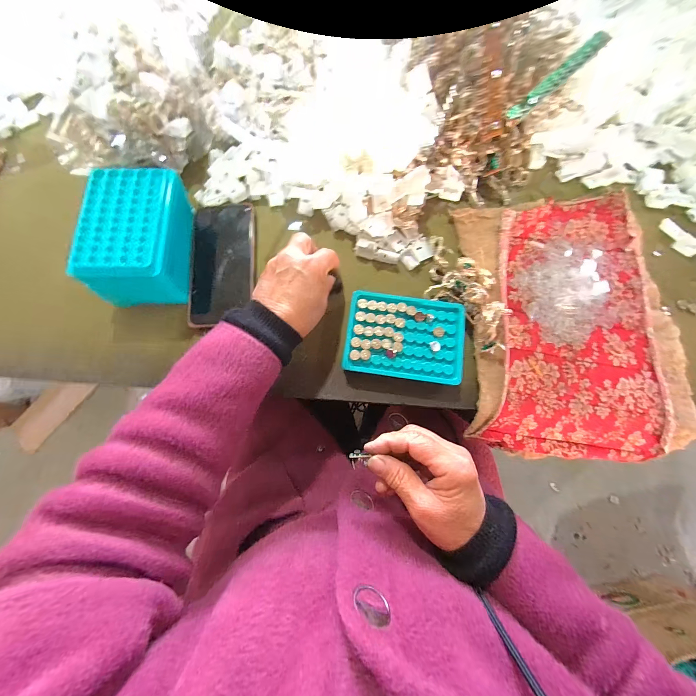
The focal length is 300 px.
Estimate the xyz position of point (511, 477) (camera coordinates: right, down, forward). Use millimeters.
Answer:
(543, 429, 1003)

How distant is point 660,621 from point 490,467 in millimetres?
713

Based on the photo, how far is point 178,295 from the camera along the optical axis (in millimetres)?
341

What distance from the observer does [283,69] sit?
38.4 cm

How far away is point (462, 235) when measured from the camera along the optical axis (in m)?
0.40

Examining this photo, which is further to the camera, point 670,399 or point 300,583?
point 670,399

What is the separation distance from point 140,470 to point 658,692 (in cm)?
41.1

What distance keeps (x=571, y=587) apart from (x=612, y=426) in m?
0.18

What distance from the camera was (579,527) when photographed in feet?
3.07

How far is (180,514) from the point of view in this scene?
23.8cm

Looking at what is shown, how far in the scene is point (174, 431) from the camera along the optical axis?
0.24 m

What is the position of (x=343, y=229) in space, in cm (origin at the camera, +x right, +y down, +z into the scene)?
(-0.6, -15.7, 40.1)

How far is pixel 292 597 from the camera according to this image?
0.708 ft

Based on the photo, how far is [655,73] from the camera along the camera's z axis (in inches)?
16.15

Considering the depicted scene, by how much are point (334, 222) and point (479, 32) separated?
26.1 cm

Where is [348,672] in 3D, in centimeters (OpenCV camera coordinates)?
(0.0, 19.2, 17.9)

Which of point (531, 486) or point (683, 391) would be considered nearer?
point (683, 391)

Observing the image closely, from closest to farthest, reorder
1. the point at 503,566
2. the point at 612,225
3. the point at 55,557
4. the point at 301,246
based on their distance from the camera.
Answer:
the point at 55,557
the point at 503,566
the point at 301,246
the point at 612,225

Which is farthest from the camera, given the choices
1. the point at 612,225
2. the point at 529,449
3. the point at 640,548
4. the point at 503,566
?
the point at 640,548

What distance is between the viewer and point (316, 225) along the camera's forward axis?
1.316ft

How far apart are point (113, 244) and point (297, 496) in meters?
0.35

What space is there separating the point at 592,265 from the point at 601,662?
0.39m
